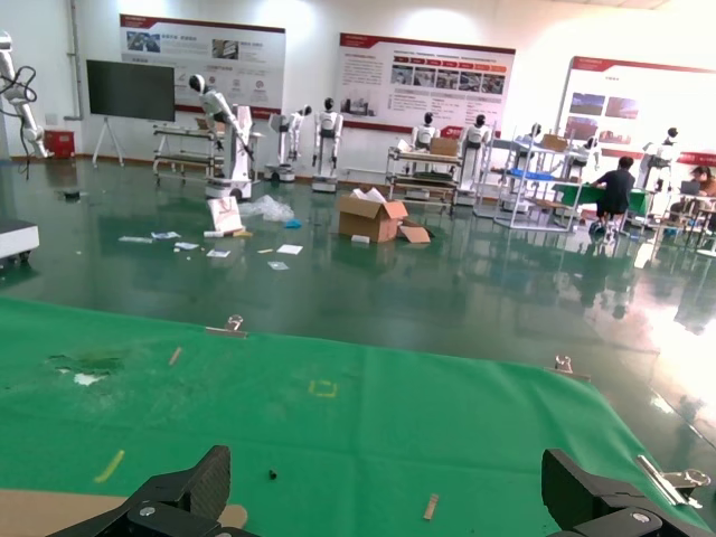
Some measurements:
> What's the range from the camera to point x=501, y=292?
11.9 feet
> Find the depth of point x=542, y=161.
19.7 feet
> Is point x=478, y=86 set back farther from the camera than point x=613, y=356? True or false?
true
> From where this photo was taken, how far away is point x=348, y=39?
21.8 feet
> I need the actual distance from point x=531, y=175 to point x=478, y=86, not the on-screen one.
6.2 feet
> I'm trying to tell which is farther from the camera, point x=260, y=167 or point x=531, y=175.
point x=260, y=167
